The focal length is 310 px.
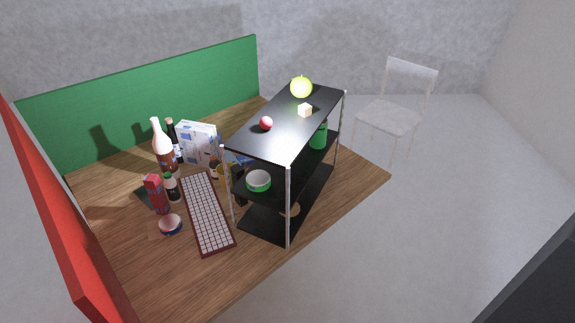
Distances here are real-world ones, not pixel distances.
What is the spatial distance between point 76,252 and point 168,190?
1.639ft

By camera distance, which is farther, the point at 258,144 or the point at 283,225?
the point at 283,225

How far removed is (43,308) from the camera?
183.2 centimetres

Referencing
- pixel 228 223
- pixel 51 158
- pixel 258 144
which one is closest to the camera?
pixel 258 144

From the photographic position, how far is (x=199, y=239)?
1.129m

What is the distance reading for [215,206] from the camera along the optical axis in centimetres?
124.7

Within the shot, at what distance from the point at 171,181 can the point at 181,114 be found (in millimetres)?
580

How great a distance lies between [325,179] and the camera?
1.379m

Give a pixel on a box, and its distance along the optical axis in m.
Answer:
(156, 193), 1.150 m

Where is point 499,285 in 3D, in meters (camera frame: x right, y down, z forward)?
(1.329, 0.778, 1.955)

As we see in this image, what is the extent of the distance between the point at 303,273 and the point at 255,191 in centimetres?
116.4

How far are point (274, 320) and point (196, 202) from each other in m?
0.958

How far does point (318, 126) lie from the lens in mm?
1012

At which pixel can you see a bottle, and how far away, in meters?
(164,150), 1.275 meters

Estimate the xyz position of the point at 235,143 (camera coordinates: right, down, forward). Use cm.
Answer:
(-15.5, -5.3, 93.8)

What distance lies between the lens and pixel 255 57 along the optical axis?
1819 millimetres

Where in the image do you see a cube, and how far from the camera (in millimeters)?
(305,109), 1028 millimeters

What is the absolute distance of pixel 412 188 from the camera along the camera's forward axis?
8.502ft

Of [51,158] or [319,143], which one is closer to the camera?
[319,143]

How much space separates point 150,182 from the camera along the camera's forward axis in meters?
1.113
